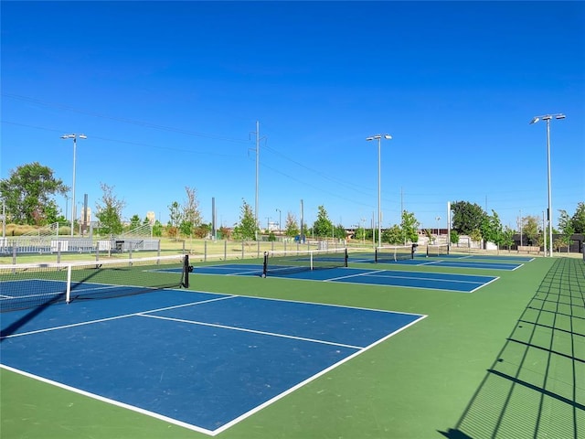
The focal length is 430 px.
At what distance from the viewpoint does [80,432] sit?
398 cm

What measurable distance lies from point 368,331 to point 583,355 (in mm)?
3373

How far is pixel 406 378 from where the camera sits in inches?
214

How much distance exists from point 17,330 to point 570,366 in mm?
9248

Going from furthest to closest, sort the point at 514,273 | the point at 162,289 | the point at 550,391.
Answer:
the point at 514,273
the point at 162,289
the point at 550,391

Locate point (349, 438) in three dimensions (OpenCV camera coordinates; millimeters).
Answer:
(508, 1948, 3844)

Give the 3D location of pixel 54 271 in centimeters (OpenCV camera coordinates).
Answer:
(-1163, 252, 2109)

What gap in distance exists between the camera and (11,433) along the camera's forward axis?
3.93 m

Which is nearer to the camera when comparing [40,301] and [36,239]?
[40,301]

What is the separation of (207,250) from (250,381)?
3812cm

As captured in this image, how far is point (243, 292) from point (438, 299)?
232 inches

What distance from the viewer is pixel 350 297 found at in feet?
41.1

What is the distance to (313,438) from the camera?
12.6 ft

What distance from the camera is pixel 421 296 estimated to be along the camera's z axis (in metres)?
12.9

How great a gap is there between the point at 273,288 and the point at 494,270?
14719 millimetres

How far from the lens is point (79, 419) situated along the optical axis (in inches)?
167

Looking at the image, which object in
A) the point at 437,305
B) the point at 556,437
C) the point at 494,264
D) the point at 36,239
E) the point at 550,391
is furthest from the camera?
the point at 36,239

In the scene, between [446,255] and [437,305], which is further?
[446,255]

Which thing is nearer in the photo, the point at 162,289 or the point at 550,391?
the point at 550,391

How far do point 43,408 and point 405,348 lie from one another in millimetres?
4973

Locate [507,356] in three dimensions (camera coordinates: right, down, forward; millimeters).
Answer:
(3225, 2047, 6473)

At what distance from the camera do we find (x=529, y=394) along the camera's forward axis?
16.1 feet

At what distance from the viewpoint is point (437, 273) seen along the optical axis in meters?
20.7
